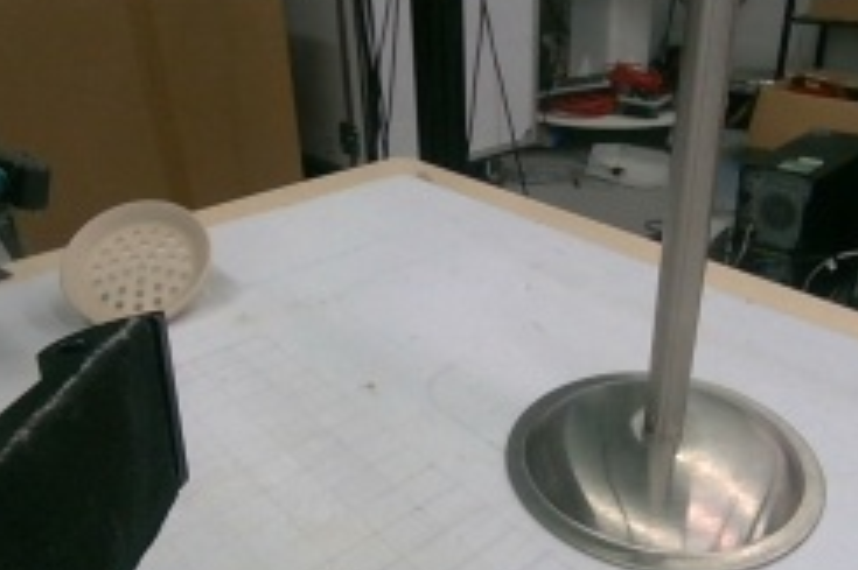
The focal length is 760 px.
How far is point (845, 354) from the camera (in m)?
0.445
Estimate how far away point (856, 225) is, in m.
1.797
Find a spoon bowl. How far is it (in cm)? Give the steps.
Location: (138, 264)
Opposite edges: (61, 260), (208, 260)
Size in pixels = 208 - 61 = 147 px
Physical size ≈ 9.8 cm
Distance = focal length * physical size / size in pixels = 760 * 9.8 / 147 = 50.7 cm
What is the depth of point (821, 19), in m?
2.952
